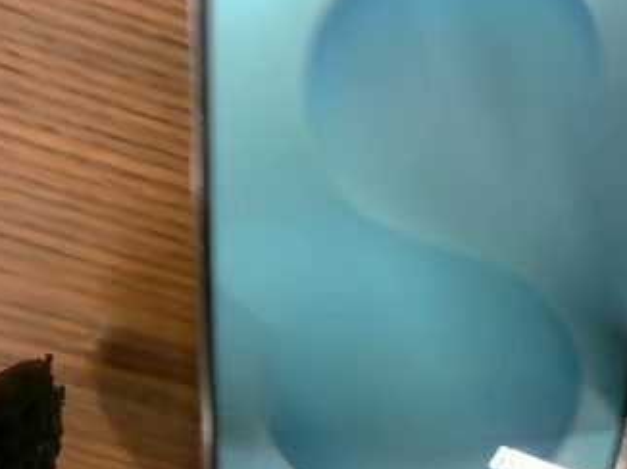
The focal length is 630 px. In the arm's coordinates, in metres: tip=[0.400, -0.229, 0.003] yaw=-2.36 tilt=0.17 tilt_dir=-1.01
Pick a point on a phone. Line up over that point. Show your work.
Phone: pixel (456, 177)
Going straight down, the gripper lands at: (352, 389)
Gap right in the picture ≈ 0.015 m
Gap up in the picture ≈ 0.035 m
Picture right, in the arm's axes = (cos(yaw), sin(yaw)) = (cos(-2.36), sin(-2.36)) = (-0.710, -0.704)
Picture up, in the arm's axes = (-sin(yaw), cos(yaw)) = (0.704, -0.710)
Move = gap right × picture right + gap up × picture up = 0.015 × (-0.710, -0.704) + 0.035 × (0.704, -0.710) = (0.014, -0.035) m
Goal = tip + move = (0.400, -0.229) + (0.014, -0.035) = (0.414, -0.264) m
Distance to move = √(0.014² + (-0.035)²) = 0.038 m
Already lined up (within 0.02 m)? 0.038 ≥ 0.02, so no
